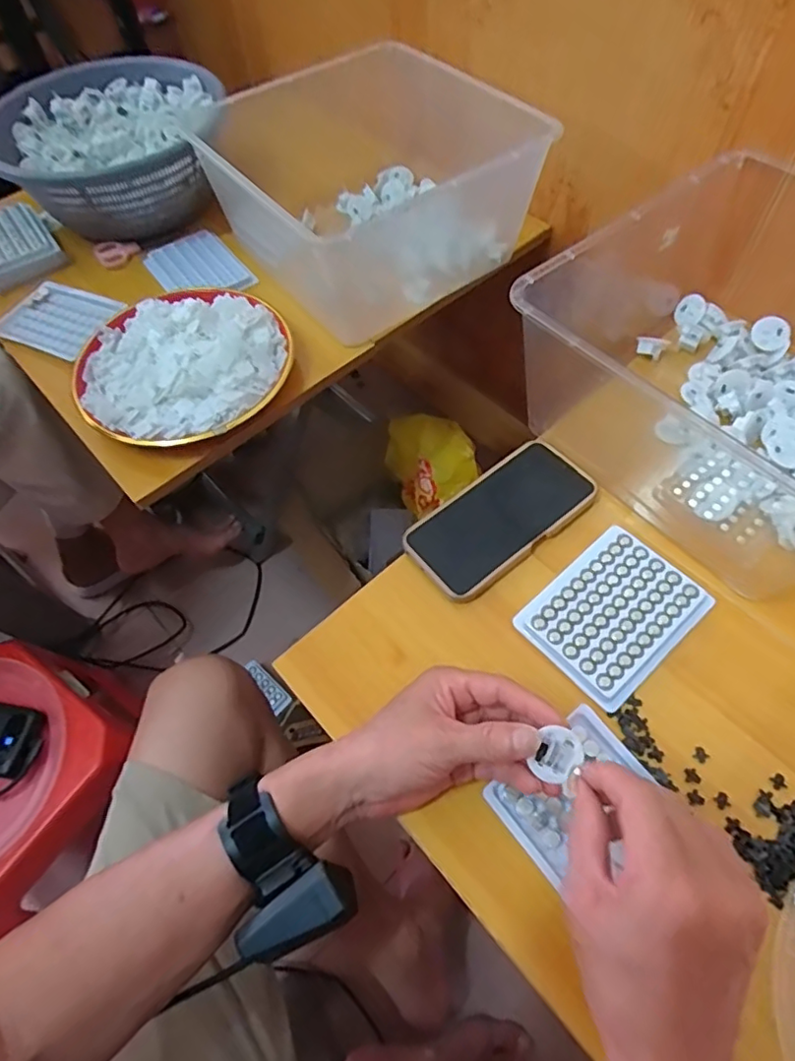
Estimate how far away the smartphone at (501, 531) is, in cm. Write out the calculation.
Edges: (428, 577), (573, 463)
Actual span parallel to the image plane ~ 16.2 cm
Span in the image = sqrt((573 - 428)**2 + (577 - 463)**2) = 184 px
Focal length ~ 580 px
Depth = focal length * actual span / span in the image = 580 * 16.2 / 184 = 51.1 cm
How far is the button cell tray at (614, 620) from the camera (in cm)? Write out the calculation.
Edges: (663, 557), (560, 670)
Actual span parallel to the image plane ~ 12.1 cm
Span in the image = sqrt((663 - 560)**2 + (670 - 557)**2) = 153 px
Depth = focal length * actual span / span in the image = 580 * 12.1 / 153 = 45.9 cm
